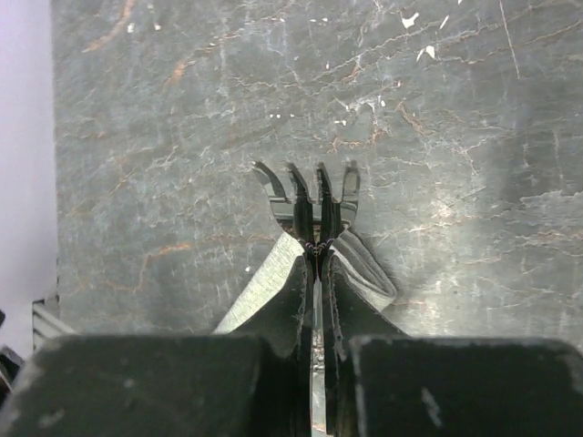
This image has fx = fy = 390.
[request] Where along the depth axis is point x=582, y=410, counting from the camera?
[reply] Approx. 1.1 in
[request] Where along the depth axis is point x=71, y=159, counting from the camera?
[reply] Approx. 21.0 in
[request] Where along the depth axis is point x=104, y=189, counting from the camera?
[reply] Approx. 19.2 in
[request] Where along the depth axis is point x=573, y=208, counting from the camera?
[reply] Approx. 7.6 in
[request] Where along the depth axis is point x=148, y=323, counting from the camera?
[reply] Approx. 17.8 in
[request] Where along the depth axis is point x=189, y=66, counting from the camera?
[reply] Approx. 14.7 in
